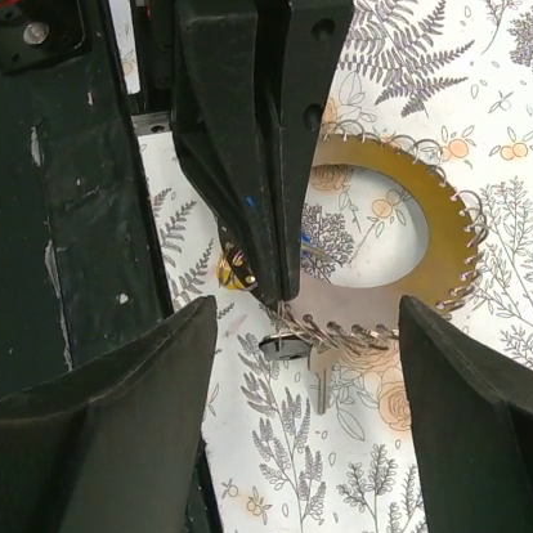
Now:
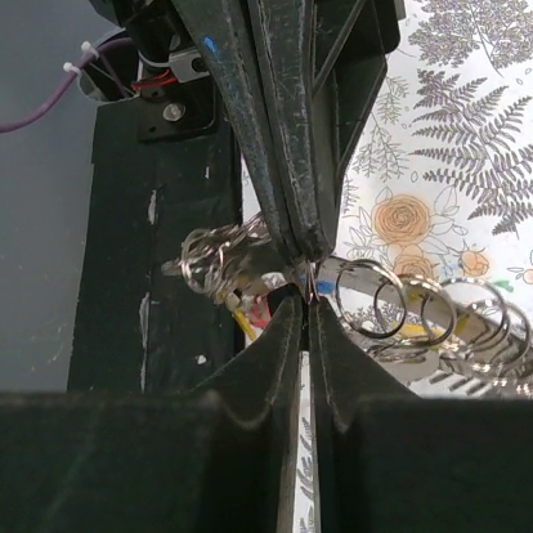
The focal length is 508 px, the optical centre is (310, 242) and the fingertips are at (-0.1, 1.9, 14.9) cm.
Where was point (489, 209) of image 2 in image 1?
[396, 90]
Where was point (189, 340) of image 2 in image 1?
[107, 282]
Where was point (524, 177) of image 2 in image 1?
[427, 51]
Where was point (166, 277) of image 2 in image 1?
[67, 219]
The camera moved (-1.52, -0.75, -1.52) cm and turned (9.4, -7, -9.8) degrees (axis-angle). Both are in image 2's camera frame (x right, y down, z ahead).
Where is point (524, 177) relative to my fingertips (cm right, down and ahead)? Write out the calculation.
Same point in image 1: (427, 51)
Lens distortion: small
With the camera's turn undone = (427, 51) rotated by (-9.4, 7, 9.8) degrees = (512, 163)
Shift in y = 163 - 177 = -14 px
Pixels from centre = 163 - 242 = -79 px
Depth = (focal length · move down - pixels from centre · move ahead) / shift = (508 · (-0.75) - (-79) · (-1.52)) / (-14) = (-381 - 120.08) / (-14) = -501.08 / (-14) = 35.8 cm
Right of the camera ≈ 15.2 cm
Down from the camera ≈ -4.7 cm
Offset = (right, down, depth) - fingertips = (15.2, -4.7, 35.8) - (-0.1, 1.9, 14.9) = (15.3, -6.6, 20.9) cm
Between the fingers? no
